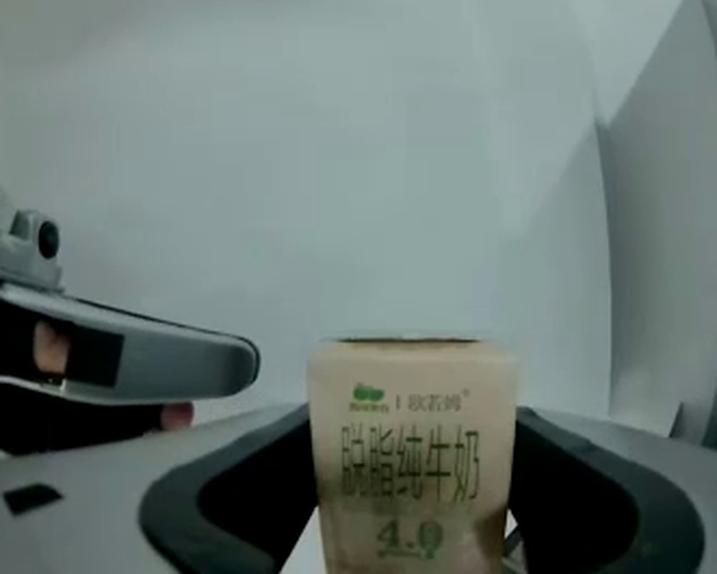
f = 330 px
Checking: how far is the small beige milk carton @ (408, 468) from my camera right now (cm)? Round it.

That's 7 centimetres.

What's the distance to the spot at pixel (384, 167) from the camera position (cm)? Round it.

About 35 centimetres.

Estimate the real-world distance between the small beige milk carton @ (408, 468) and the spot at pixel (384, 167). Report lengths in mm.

Somewhere around 327 millimetres.

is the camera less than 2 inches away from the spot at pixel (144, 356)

No.

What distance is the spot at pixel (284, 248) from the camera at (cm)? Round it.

31 centimetres, roughly.

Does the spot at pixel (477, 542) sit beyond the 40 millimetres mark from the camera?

Yes.

